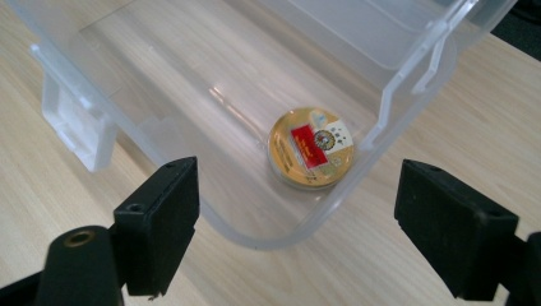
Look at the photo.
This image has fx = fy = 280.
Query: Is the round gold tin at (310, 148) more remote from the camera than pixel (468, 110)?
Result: No
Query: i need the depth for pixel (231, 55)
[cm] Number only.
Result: 29.7
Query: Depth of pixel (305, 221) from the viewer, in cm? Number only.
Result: 23.2
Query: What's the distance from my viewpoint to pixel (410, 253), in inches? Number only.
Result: 8.9
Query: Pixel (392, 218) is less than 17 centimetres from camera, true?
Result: No
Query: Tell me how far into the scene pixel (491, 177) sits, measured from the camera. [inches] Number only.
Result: 10.1
